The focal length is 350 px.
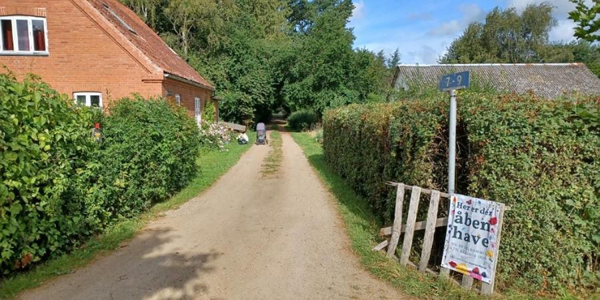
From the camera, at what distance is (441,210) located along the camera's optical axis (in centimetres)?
451

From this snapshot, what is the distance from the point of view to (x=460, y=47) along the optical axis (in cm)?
4775

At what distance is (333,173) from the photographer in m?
11.7

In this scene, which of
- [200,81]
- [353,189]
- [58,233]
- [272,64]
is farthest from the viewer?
[272,64]

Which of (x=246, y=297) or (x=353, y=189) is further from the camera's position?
(x=353, y=189)

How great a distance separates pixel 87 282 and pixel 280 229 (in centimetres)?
300

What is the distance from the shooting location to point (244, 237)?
19.2 feet

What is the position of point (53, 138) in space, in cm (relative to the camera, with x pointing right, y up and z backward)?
(-330, 16, -472)

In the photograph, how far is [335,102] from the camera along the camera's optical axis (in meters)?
29.0

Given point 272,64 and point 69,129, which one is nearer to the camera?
point 69,129

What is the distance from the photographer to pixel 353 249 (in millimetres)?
5367

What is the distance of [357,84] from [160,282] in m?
28.3

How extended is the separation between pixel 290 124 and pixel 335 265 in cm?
3746

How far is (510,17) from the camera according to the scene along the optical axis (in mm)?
44531

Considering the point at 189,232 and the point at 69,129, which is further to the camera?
the point at 189,232

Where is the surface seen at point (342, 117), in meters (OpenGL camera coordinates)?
(1.28, 0.98, -10.70)

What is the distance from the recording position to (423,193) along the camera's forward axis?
4.66 meters

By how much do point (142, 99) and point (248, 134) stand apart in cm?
2074

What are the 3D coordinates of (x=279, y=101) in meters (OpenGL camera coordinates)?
(-2.20, 5.12, -37.00)

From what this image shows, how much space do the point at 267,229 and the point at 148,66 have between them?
986 cm

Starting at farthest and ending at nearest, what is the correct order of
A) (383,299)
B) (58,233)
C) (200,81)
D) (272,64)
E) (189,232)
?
(272,64), (200,81), (189,232), (58,233), (383,299)

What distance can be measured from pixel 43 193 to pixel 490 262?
545 cm

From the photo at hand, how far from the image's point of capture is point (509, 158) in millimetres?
3777
